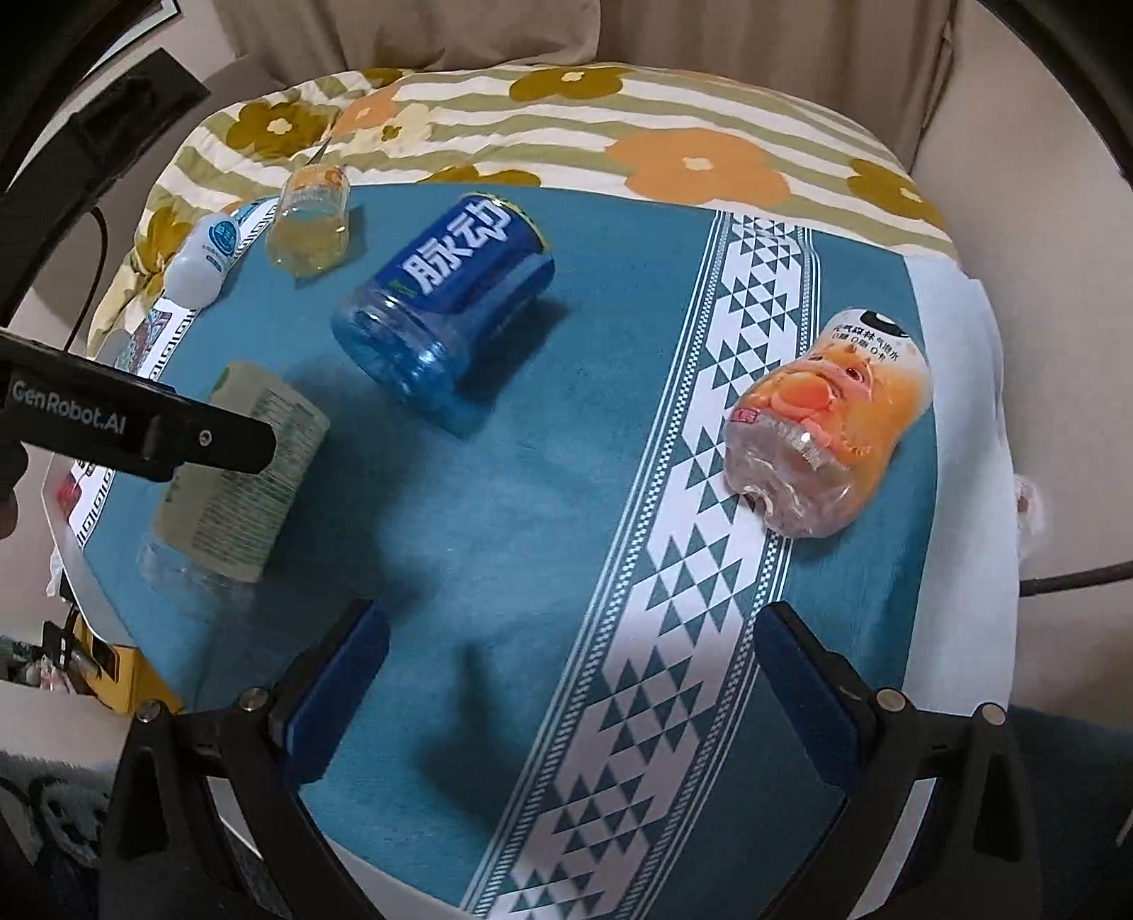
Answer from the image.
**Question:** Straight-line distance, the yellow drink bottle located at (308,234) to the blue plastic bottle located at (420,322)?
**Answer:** 168 mm.

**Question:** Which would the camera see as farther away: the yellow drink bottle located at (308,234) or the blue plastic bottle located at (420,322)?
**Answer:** The yellow drink bottle.

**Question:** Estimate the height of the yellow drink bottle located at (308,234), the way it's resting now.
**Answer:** 59 mm.

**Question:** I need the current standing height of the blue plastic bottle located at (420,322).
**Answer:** 62 mm.

